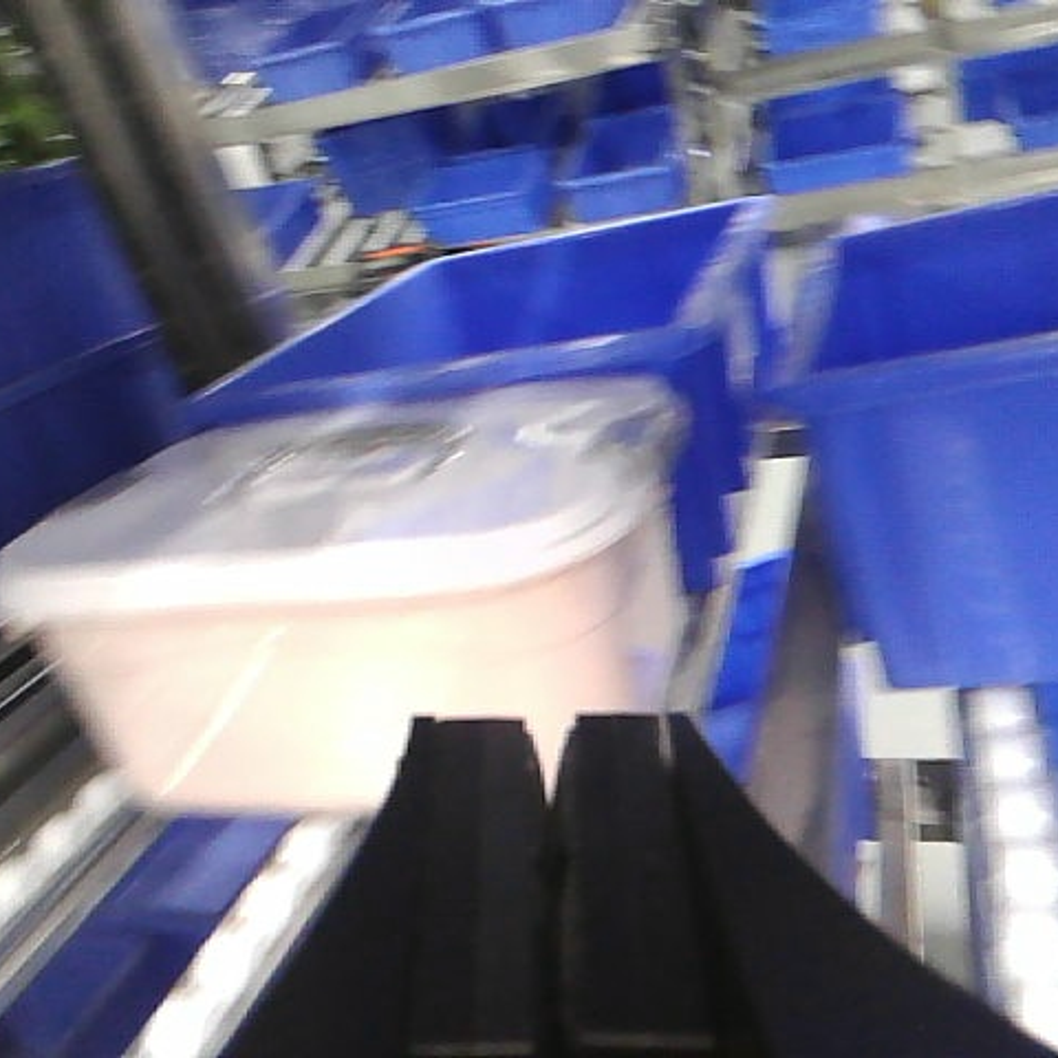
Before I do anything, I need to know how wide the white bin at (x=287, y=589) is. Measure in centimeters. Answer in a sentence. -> The white bin at (x=287, y=589) has a width of 29.8 centimeters.
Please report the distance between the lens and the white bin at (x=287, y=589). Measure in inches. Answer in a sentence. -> The distance between the lens and the white bin at (x=287, y=589) is 16.9 inches.
